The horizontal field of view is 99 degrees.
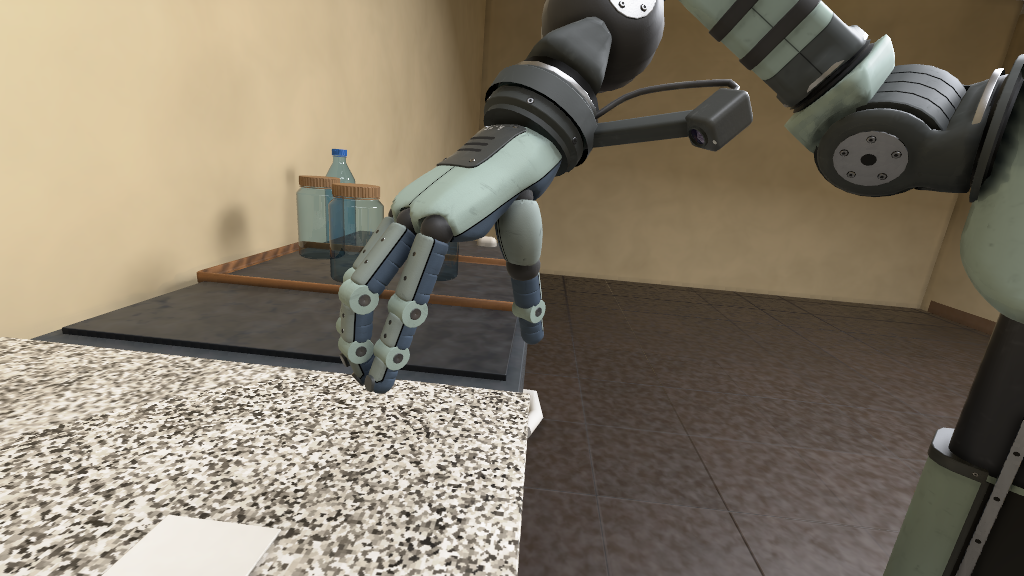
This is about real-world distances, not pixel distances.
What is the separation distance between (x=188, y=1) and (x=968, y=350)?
207.62 inches

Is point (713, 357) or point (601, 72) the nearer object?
point (601, 72)

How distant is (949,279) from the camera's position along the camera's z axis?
4.53 meters

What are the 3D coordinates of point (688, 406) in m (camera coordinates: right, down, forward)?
(0.938, 0.630, 2.336)

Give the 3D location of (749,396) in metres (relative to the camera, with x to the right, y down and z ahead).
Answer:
(1.352, 0.618, 2.502)

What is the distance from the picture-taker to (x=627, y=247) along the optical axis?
193.52 inches

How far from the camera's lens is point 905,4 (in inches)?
162.79

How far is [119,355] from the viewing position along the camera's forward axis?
578 millimetres

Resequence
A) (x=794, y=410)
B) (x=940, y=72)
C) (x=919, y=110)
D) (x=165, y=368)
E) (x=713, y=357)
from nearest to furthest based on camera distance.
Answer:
(x=919, y=110) → (x=940, y=72) → (x=165, y=368) → (x=794, y=410) → (x=713, y=357)

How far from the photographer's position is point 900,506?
1707mm

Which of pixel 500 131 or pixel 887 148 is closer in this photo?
pixel 500 131

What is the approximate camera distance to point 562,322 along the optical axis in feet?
11.40

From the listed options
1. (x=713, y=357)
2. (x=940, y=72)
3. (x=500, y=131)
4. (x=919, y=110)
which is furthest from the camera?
(x=713, y=357)

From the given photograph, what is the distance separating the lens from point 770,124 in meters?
4.49

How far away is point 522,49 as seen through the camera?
4.48 meters

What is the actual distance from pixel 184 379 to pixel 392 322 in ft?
1.62

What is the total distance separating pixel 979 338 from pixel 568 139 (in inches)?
220.96

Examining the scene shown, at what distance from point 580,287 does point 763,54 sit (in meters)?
4.19

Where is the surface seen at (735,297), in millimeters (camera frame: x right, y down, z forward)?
(2385, 101, 4690)

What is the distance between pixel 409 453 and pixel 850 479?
7.129 ft

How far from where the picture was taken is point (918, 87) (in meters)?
0.40

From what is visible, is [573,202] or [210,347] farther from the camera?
[573,202]

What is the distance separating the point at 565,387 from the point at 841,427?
141.2cm
